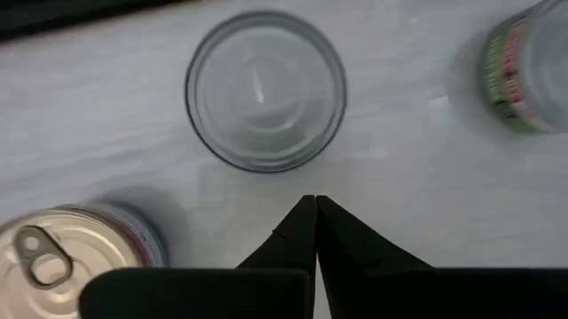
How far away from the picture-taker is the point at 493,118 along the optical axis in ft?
0.637

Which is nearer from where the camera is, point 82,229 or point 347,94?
point 82,229

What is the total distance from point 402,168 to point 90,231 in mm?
184

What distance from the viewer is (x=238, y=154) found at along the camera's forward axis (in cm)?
17.8

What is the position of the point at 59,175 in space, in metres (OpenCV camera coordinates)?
(-0.142, 0.008, 0.177)

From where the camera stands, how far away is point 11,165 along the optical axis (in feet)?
0.574

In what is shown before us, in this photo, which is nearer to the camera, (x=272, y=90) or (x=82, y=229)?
(x=82, y=229)

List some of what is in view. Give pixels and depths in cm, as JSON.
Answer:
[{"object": "silver tin", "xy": [264, 91], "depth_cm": 17.9}]

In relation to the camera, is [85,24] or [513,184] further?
[513,184]

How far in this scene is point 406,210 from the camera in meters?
0.194

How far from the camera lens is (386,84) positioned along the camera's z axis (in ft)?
0.617

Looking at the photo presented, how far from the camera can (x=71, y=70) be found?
0.571 feet

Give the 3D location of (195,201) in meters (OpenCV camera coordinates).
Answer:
(-0.058, 0.025, 0.184)

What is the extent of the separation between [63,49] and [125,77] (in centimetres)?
4.0

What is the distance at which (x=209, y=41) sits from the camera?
0.583 ft

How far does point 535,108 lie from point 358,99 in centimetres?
10.0

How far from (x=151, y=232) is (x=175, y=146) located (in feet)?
0.177

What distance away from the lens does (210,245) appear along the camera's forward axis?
0.186 meters
